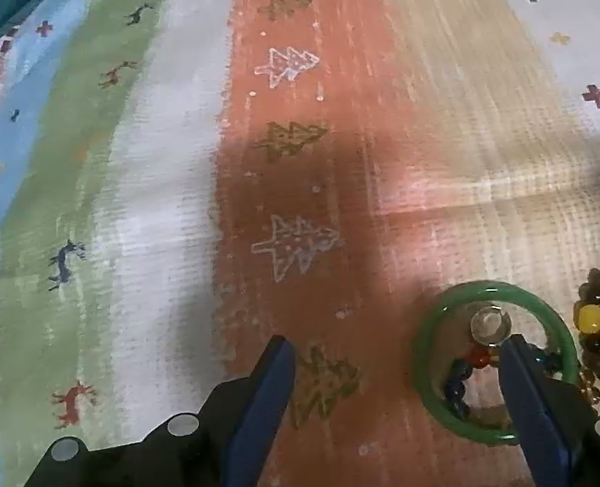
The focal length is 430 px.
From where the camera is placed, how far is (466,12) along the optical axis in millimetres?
258

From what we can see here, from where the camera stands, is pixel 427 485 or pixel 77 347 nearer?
pixel 427 485

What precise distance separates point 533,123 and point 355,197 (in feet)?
0.372

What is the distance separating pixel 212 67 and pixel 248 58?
2.6 cm

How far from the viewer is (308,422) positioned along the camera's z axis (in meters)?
0.173

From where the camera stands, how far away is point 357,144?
22.7 centimetres

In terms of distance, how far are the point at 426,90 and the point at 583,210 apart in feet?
0.377

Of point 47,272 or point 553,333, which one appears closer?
point 553,333

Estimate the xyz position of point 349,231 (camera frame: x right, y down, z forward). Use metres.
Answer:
(0.024, -0.006, 0.207)

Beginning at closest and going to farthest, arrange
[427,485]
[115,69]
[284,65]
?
1. [427,485]
2. [284,65]
3. [115,69]

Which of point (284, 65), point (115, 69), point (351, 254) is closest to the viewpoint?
point (351, 254)

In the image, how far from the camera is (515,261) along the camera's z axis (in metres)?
0.184

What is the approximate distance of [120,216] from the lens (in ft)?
0.779

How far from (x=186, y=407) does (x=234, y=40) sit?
9.52 inches

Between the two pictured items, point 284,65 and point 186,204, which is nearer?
point 186,204

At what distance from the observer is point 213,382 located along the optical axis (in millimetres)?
189

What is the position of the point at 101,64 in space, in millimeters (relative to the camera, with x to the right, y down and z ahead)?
(-178, -148, 316)

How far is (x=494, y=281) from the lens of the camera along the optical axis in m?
0.183

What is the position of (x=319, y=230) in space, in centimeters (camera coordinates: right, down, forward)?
(0.9, -0.6, 21.0)

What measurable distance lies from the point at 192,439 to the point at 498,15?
0.311 m

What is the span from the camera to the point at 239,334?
0.644ft

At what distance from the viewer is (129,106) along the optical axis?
0.916 ft

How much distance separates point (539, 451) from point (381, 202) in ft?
0.497
